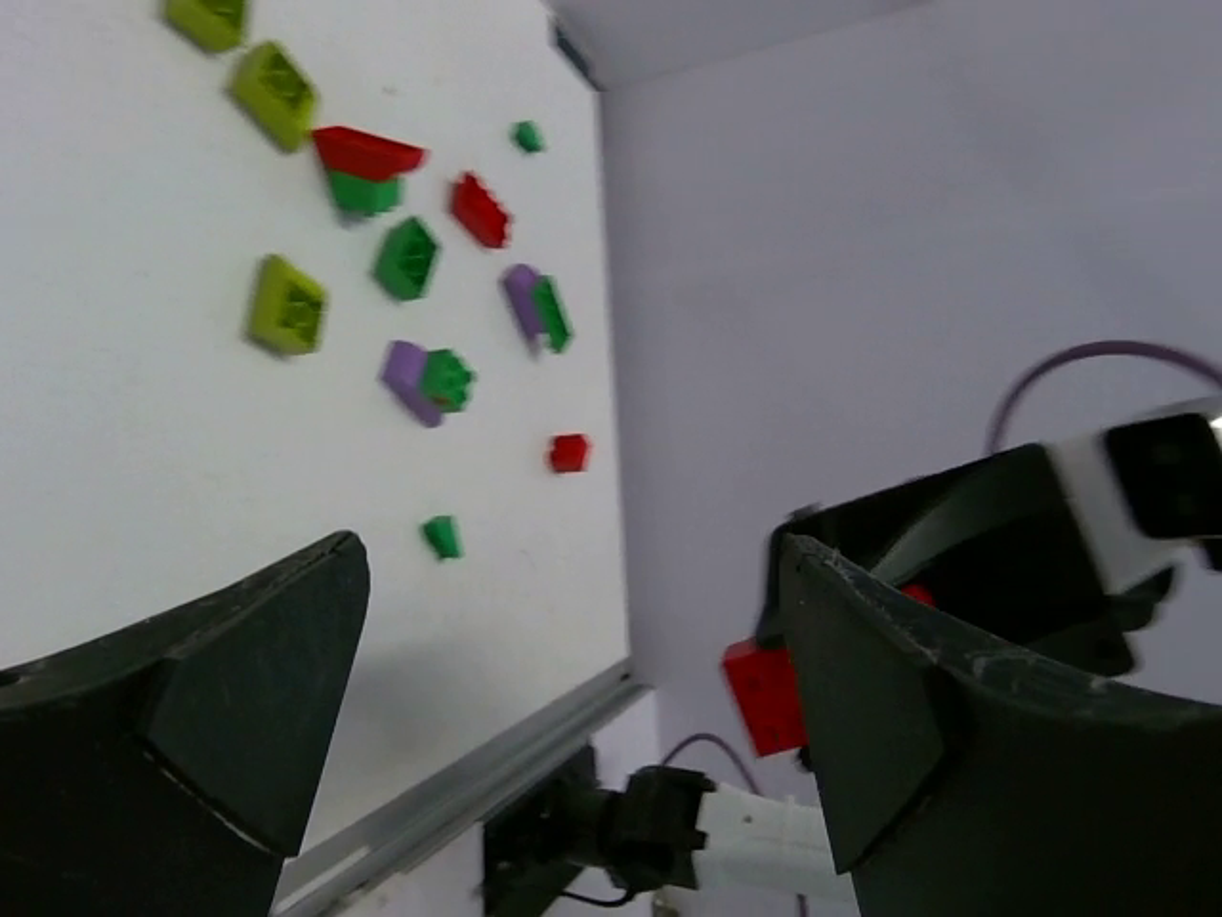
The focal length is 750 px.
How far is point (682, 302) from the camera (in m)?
0.903
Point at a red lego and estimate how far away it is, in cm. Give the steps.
Position in the image: (764, 694)
Endpoints: (749, 641), (782, 751)
Apparent size = √((782 − 749)² + (751 − 641)²) = 115 px
Real size ≈ 3.4 cm
Distance from the camera = focal length × real size / apparent size = 750 × 3.4 / 115 = 22.2 cm
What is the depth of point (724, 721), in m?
0.884
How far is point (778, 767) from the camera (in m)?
0.866
